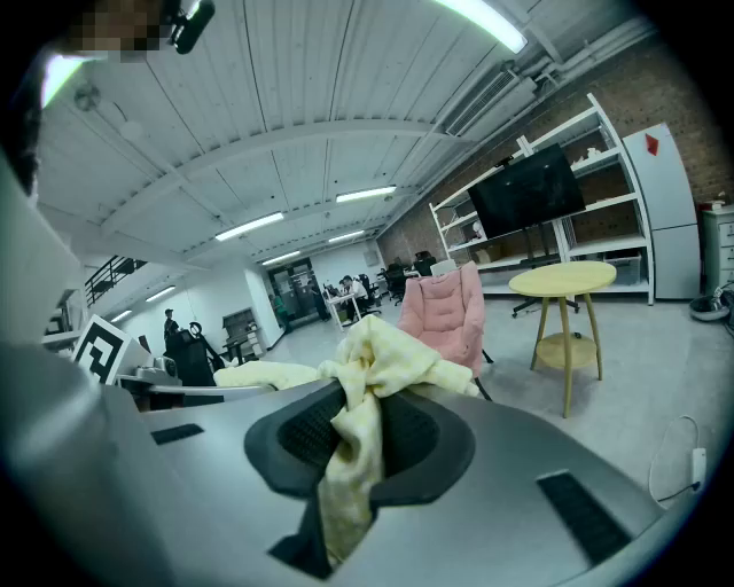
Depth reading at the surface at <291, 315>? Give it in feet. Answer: 16.9 ft
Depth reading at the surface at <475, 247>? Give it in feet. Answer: 10.0 ft
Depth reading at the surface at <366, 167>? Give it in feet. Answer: 8.9 ft
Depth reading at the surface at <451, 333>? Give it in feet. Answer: 3.9 ft
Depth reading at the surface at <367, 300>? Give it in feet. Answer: 14.0 ft
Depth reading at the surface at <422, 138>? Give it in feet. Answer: 6.5 ft
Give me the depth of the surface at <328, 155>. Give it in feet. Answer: 6.9 ft
